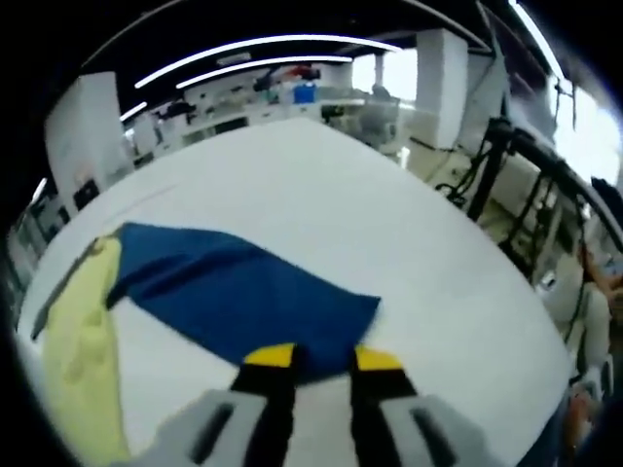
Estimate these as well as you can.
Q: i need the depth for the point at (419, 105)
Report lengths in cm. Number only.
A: 225.2
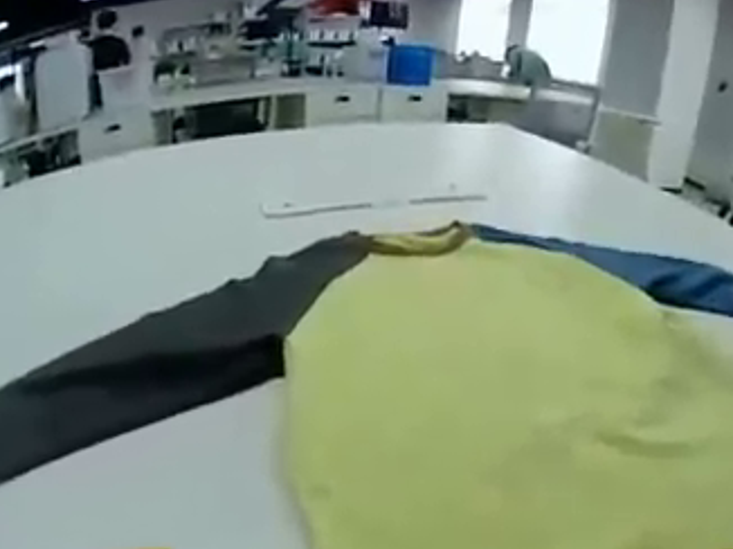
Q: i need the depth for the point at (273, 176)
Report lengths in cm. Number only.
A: 72.7
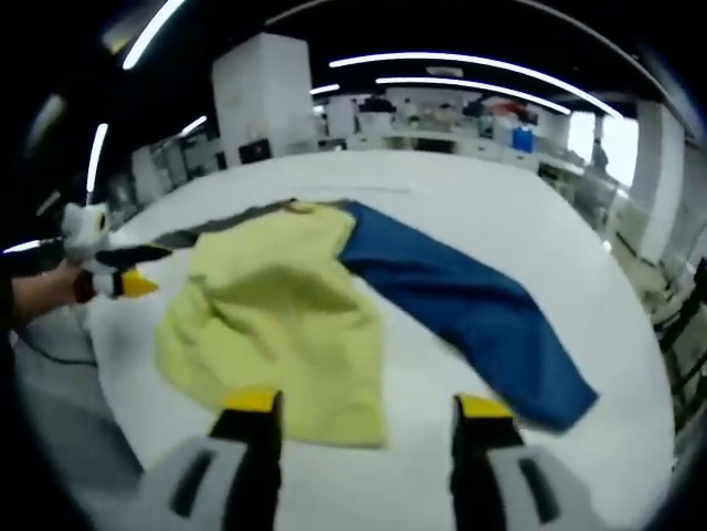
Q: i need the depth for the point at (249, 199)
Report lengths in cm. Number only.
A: 50.0
